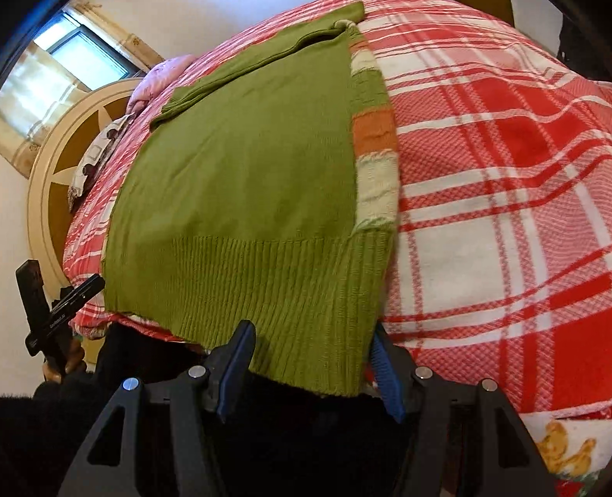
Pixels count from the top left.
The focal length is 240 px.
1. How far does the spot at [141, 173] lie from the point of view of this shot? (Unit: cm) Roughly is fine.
29 cm
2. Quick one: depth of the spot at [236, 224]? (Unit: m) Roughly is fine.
0.15 m
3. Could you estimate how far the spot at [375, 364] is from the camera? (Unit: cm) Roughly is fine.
9 cm
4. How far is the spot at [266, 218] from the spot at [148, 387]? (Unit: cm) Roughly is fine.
11 cm
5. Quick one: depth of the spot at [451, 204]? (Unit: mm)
96 mm
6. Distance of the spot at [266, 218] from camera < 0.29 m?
yes
